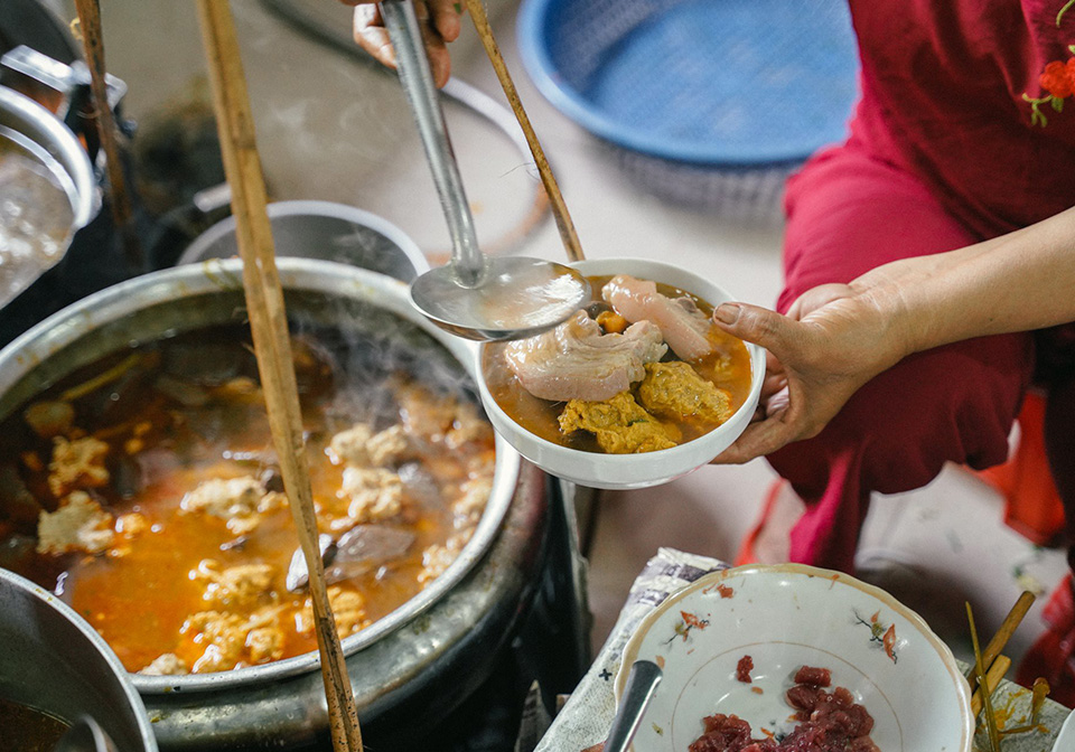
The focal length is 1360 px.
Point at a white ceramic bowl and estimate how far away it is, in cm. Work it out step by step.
Location: (647, 460)
Opposite edges: (558, 476), (730, 299)
Span in the image = √((730 - 558)² + (476 - 299)²) = 247 px
Physical span ≈ 14.3 cm
Distance = focal length × physical span / span in the image = 1360 × 14.3 / 247 = 78.7 cm
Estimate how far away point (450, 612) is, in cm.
88.3
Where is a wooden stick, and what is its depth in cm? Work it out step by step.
Location: (1003, 633)
Opposite edges: (971, 691), (1030, 592)
Span in the image = √((1030 - 971)² + (691 - 592)²) = 115 px
Physical span ≈ 6.9 cm
Distance = focal length × physical span / span in the image = 1360 × 6.9 / 115 = 81.6 cm
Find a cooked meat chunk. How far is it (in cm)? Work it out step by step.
Location: (583, 359)
Opposite edges: (511, 368), (666, 349)
Span in the image = √((666 - 511)² + (368 - 349)²) = 156 px
Physical span ≈ 9.3 cm
Distance = focal length × physical span / span in the image = 1360 × 9.3 / 156 = 81.1 cm
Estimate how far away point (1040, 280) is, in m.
0.904
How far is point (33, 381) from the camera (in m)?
1.024
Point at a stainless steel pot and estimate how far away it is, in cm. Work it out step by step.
Location: (323, 238)
Opposite edges: (197, 236), (417, 245)
Span in the image = √((417 - 197)² + (245 - 236)²) = 220 px
Physical span ≈ 20.6 cm
Distance = focal length × physical span / span in the image = 1360 × 20.6 / 220 = 127.3 cm
